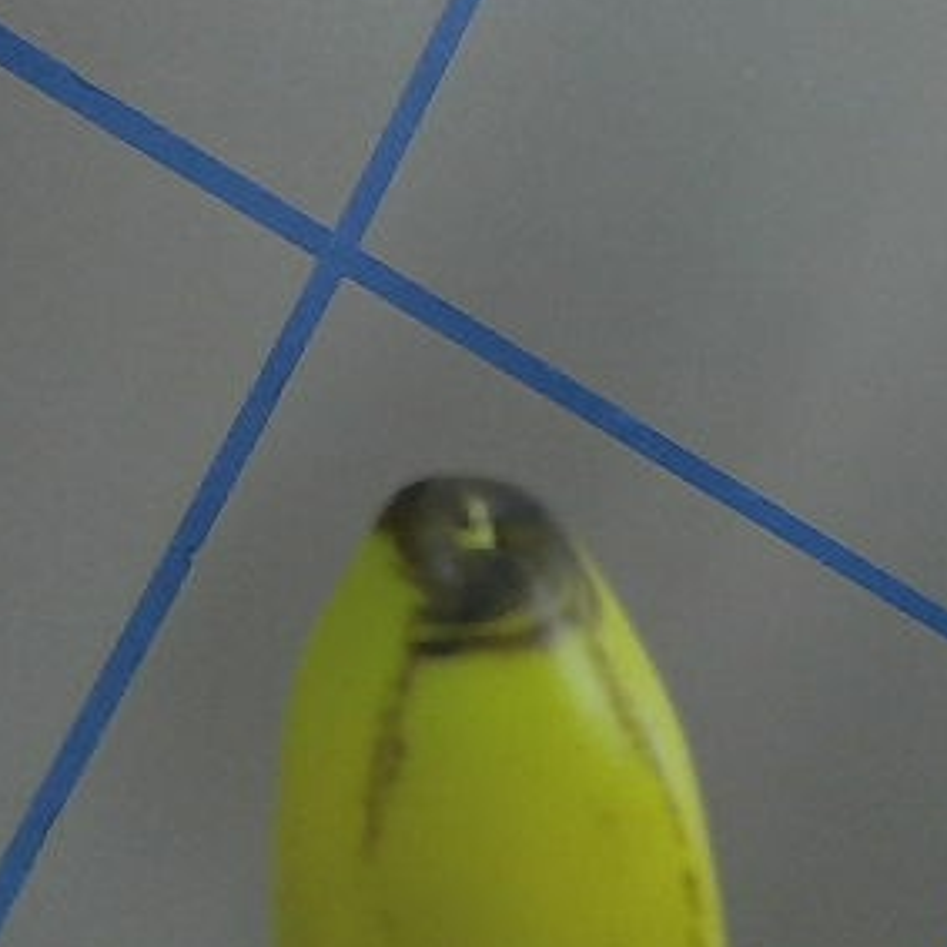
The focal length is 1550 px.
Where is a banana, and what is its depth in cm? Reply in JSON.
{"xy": [496, 875], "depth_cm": 14.9}
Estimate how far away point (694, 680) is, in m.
0.567
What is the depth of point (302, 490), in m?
0.491
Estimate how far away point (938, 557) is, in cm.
61.9
